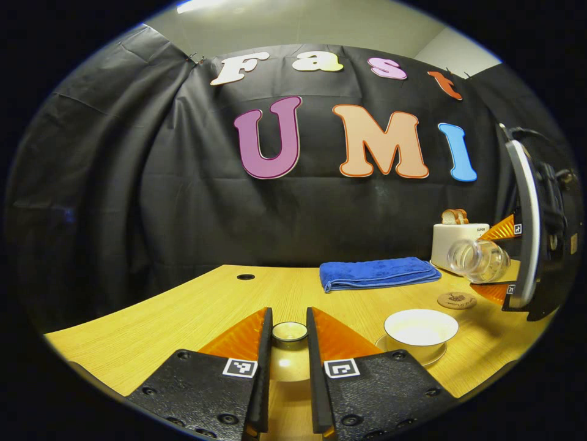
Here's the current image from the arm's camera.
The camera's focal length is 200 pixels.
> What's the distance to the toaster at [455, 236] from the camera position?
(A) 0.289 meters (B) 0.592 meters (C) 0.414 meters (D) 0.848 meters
(C) 0.414 meters
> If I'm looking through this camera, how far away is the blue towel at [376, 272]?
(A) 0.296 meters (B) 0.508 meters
(B) 0.508 meters
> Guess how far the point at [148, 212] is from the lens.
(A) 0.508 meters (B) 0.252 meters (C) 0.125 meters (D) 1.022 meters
(A) 0.508 meters
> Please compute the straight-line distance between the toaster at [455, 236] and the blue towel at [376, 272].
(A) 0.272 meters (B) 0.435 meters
(A) 0.272 meters
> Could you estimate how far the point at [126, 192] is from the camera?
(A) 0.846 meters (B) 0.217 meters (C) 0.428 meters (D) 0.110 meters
(C) 0.428 meters
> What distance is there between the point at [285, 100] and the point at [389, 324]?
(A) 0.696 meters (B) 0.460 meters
(A) 0.696 meters
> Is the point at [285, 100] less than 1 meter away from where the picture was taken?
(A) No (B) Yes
(B) Yes
